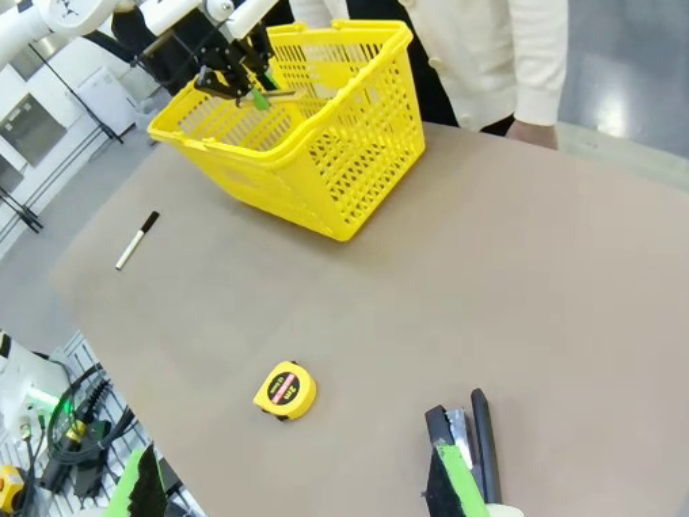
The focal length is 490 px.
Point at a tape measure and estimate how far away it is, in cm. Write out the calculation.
Position in the image: (286, 394)
Edges: (273, 413), (304, 369)
Span in pixels = sqrt((304 - 273)**2 + (413 - 369)**2) = 54 px
Physical span ~ 5.8 cm
Distance = focal length * physical span / span in pixels = 490 * 5.8 / 54 = 52.6 cm
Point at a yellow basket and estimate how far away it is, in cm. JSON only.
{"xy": [303, 182], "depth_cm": 52.0}
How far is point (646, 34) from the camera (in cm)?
167.9
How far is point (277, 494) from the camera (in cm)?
47.8
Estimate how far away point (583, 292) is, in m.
0.425
